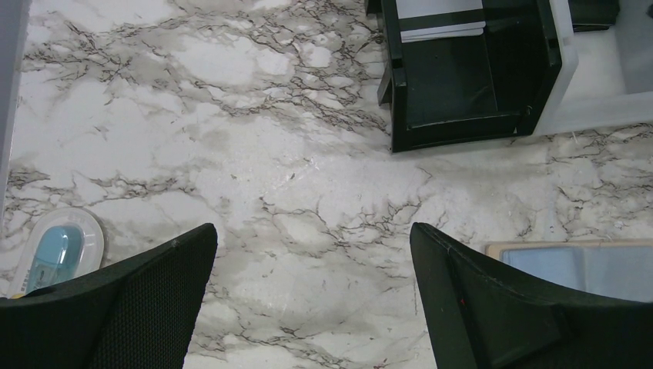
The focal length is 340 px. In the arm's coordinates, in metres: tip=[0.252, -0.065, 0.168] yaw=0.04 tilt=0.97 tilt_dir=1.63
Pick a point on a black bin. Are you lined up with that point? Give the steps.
Black bin: at (466, 88)
Going straight down, the gripper lands at: (324, 225)
Gap right in the picture ≈ 0.133 m
Gap up in the picture ≈ 0.128 m
Picture right, in the arm's axes = (cos(yaw), sin(yaw)) = (cos(0.04), sin(0.04)) = (0.999, 0.040)
Picture up, in the arm's axes = (-sin(yaw), cos(yaw)) = (-0.040, 0.999)
Move = gap right · picture right + gap up · picture up = 0.133 · (0.999, 0.040) + 0.128 · (-0.040, 0.999) = (0.128, 0.133) m
New position = tip + move = (0.252, -0.065) + (0.128, 0.133) = (0.380, 0.068) m
Distance to move = √(0.128² + 0.133²) = 0.185 m
Lined up (within 0.02 m)? 0.185 ≥ 0.02, so no
